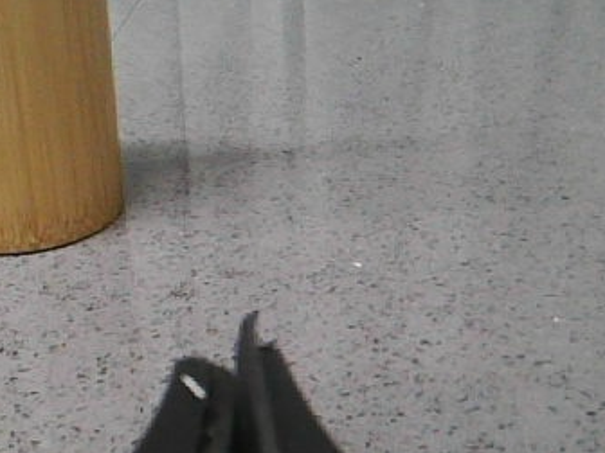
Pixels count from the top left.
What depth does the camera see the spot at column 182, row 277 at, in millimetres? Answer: ~322 millimetres
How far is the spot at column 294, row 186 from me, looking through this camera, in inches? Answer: ~15.5 inches
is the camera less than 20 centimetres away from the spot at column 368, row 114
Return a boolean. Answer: False
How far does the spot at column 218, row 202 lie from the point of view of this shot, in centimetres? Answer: ~37.8 centimetres
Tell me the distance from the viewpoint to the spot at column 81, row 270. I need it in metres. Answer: ~0.327 metres
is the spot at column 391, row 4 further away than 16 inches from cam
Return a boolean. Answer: True
